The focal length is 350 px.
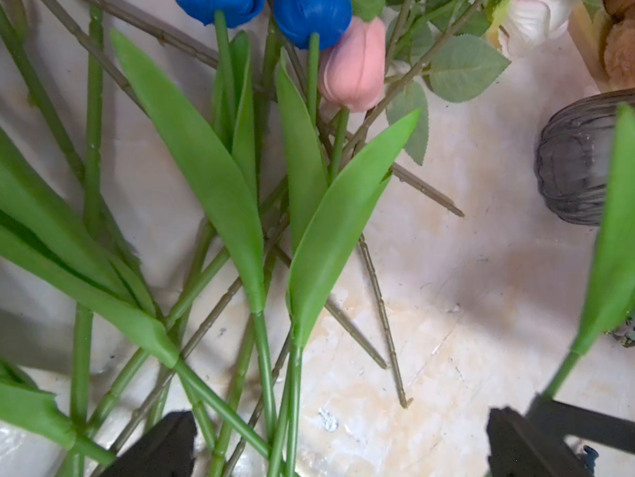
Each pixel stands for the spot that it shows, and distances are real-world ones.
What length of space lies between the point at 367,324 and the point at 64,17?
0.203 meters

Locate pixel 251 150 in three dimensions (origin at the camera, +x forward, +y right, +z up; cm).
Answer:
(15.7, -2.9, 3.7)

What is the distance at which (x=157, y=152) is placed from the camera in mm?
170

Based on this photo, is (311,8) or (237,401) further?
(237,401)

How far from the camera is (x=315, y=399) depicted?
207mm

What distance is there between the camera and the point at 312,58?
0.158 metres

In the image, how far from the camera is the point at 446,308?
0.250 meters

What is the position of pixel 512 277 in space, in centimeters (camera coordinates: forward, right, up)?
(28.2, 16.3, -3.0)

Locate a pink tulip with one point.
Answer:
(354,65)

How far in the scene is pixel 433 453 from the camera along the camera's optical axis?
247mm

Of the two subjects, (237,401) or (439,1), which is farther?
(439,1)

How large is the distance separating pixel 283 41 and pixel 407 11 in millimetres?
80

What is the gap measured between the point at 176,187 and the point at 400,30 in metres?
0.147

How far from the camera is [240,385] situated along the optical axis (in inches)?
7.18

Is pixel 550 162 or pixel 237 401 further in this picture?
pixel 550 162

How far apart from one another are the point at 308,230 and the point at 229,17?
0.301 feet

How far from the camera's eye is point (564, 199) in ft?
0.911

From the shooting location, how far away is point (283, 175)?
0.196 meters
